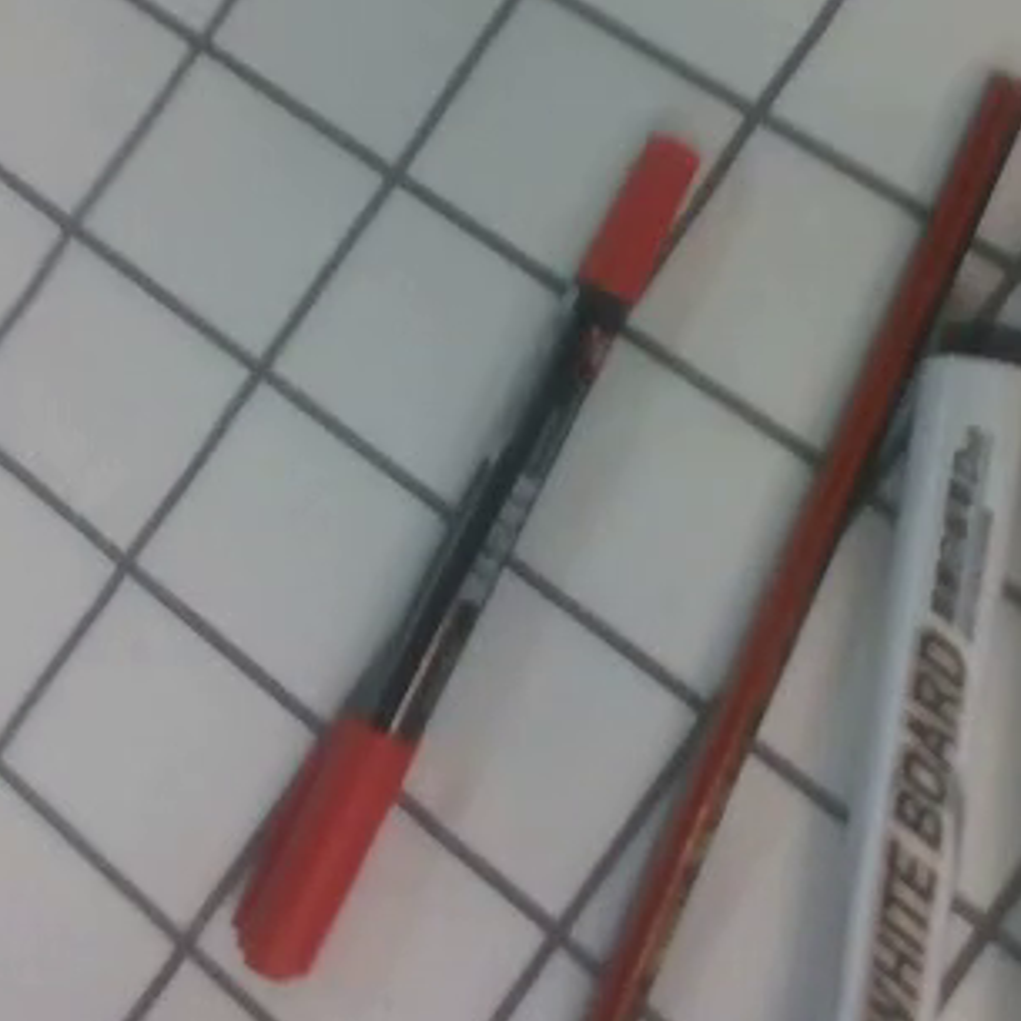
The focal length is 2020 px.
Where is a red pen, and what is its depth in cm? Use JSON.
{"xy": [349, 781], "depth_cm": 29.7}
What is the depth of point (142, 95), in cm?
35.3
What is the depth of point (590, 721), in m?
0.297
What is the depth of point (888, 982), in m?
0.260
